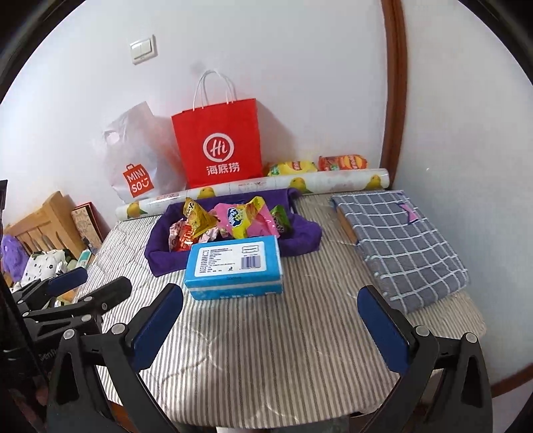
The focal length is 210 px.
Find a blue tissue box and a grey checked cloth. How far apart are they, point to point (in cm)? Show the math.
Blue tissue box: at (236, 268), depth ≈ 30.7 cm
Grey checked cloth: at (413, 263), depth ≈ 31.9 cm
Gap across the image ≈ 32.6 cm
Depth gap = 31.9 − 30.7 = 1.2 cm
Total distance = √(gap across the image² + depth gap²) = √(32.6² + 1.2²) = 32.6 cm
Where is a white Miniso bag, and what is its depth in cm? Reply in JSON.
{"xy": [137, 149], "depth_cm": 44.4}
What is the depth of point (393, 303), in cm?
25.7
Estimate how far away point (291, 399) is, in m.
0.194
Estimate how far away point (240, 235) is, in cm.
37.3
